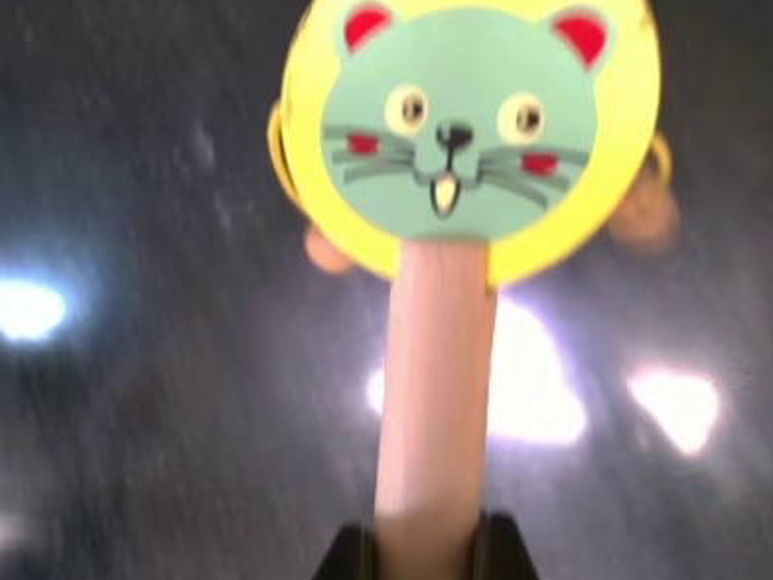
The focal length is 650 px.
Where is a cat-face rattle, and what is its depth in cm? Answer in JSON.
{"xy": [464, 119], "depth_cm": 8.8}
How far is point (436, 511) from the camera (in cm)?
8.8
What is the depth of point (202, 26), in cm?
21.0
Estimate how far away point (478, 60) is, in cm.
8.6
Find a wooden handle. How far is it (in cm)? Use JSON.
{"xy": [442, 310], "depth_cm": 9.0}
